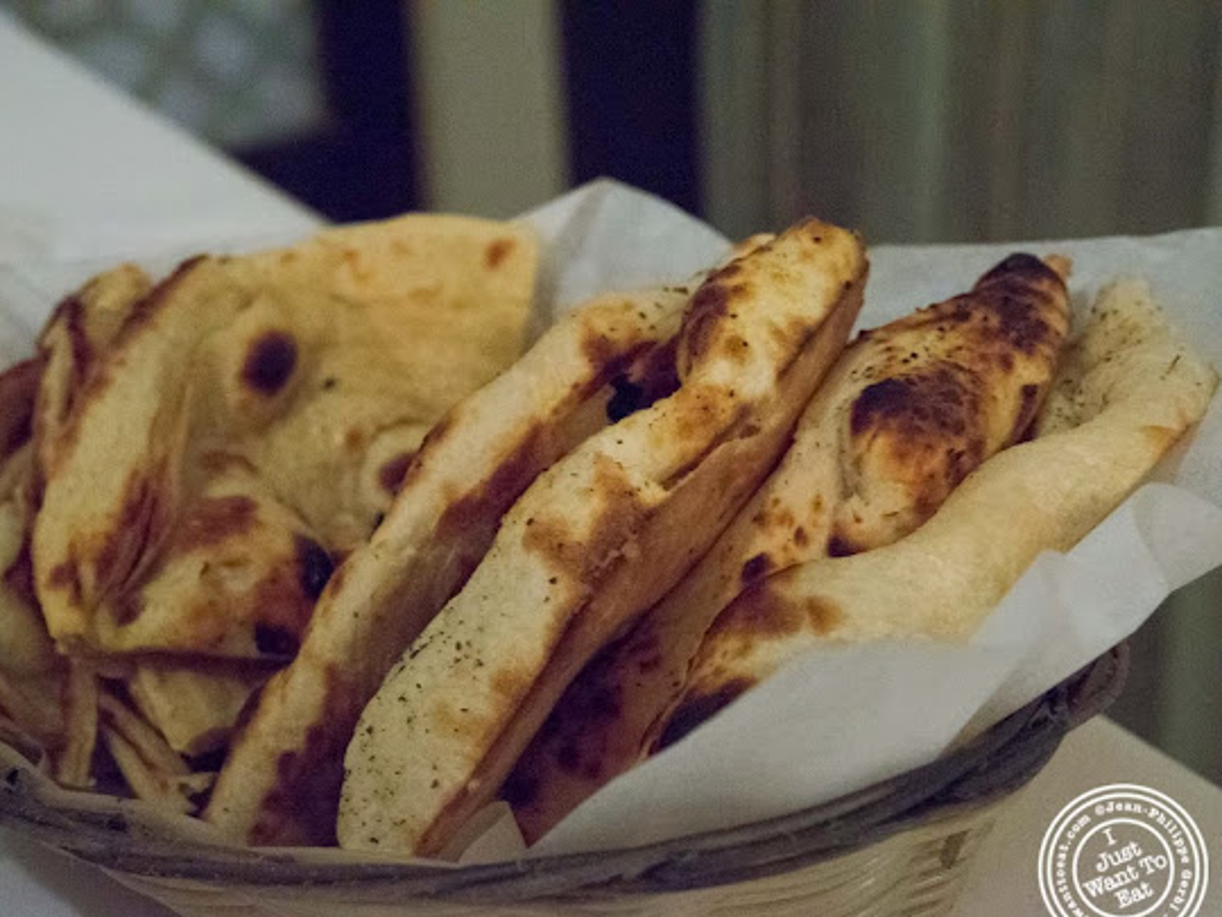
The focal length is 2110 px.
the naan bread seen at column 600, row 542 z distance from camera	16 inches
the woven basket rim distance from lens	15 inches
straight-line distance the woven basket rim seen at column 476, row 884 to the naan bread seen at column 600, row 542	3 inches
